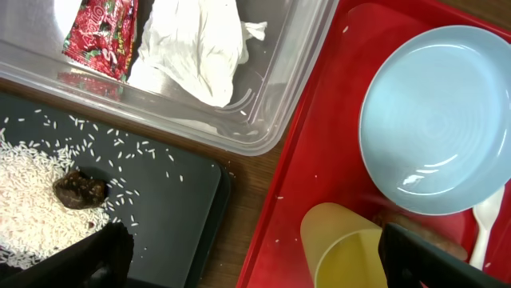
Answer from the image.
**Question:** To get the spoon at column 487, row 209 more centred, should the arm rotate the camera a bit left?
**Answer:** no

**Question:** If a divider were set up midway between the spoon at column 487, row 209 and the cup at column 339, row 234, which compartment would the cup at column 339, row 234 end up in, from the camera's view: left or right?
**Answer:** left

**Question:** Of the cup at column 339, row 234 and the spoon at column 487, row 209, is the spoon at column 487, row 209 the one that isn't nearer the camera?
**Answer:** yes

